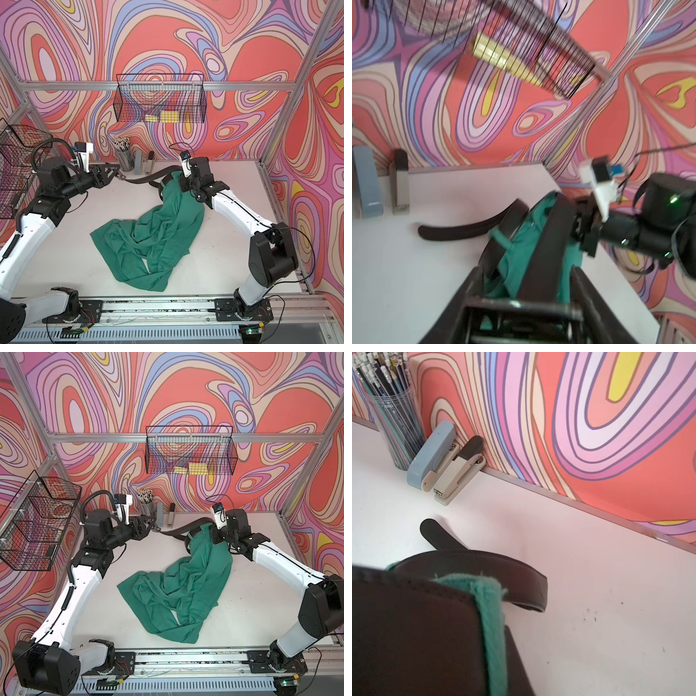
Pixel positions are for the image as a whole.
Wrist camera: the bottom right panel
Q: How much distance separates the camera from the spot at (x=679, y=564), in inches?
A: Estimated at 16.4 inches.
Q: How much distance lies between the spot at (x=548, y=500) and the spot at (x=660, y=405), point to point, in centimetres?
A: I get 21.4 centimetres.
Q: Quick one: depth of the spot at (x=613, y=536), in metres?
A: 0.420 metres or so.
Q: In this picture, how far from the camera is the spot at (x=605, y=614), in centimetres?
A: It's roughly 34.0 centimetres from the lens.
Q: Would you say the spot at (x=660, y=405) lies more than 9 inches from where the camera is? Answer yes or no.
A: Yes
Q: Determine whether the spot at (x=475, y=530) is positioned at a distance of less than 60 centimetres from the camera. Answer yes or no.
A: Yes
